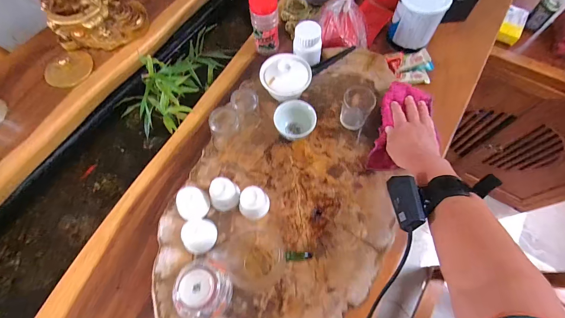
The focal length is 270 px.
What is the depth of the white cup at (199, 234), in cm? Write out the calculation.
Edges: (180, 236), (217, 236)
Real span: about 5.8 cm
Apparent span = 217 - 180 = 37 px
Depth = focal length * real span / apparent span = 270 * 5.8 / 37 = 42.3 cm
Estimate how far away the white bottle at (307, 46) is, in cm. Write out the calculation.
Edges: (310, 20), (310, 66)
Real span: about 9.5 cm
Apparent span = 66 - 20 = 46 px
Depth = focal length * real span / apparent span = 270 * 9.5 / 46 = 55.8 cm
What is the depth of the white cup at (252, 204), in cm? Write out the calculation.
Edges: (254, 185), (254, 219)
Real span: about 5.5 cm
Apparent span = 219 - 185 = 34 px
Depth = focal length * real span / apparent span = 270 * 5.5 / 34 = 43.7 cm
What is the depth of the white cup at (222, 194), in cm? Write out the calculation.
Edges: (223, 177), (223, 211)
Real span: about 5.7 cm
Apparent span = 211 - 177 = 34 px
Depth = focal length * real span / apparent span = 270 * 5.7 / 34 = 45.3 cm
